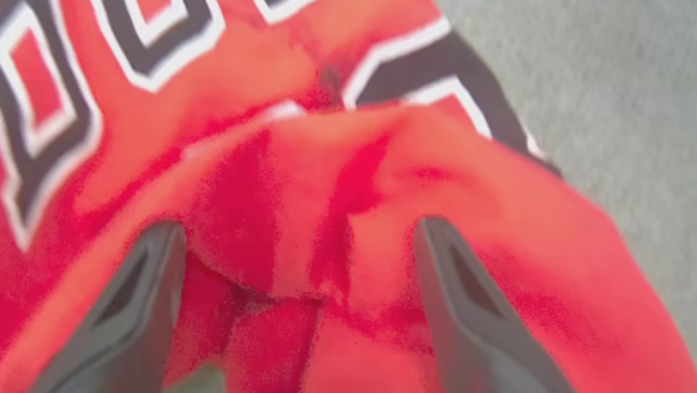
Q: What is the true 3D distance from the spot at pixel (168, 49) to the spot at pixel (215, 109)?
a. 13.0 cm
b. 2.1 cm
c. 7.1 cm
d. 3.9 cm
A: b
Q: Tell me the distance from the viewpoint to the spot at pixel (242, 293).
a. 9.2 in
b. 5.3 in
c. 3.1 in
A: b
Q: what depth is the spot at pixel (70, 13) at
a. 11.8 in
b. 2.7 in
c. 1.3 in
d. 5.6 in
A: d
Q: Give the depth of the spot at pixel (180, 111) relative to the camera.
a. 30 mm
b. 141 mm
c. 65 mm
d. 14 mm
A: b
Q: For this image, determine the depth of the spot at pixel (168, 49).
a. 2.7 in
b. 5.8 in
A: b
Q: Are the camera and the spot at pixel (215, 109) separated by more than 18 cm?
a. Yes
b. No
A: b
